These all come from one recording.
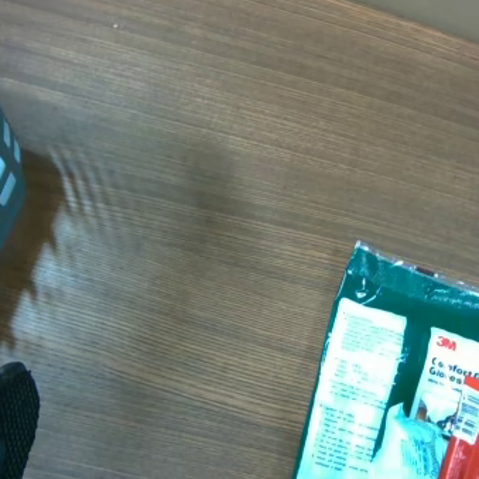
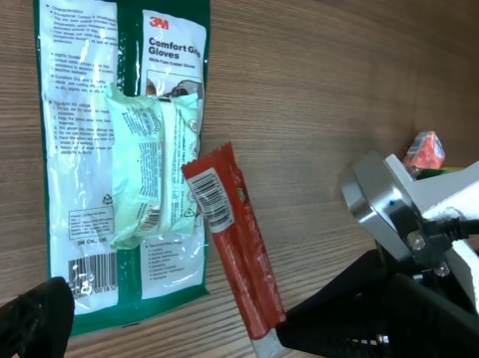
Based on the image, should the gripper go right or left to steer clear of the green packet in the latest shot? Right.
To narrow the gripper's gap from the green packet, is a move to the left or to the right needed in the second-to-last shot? Right.
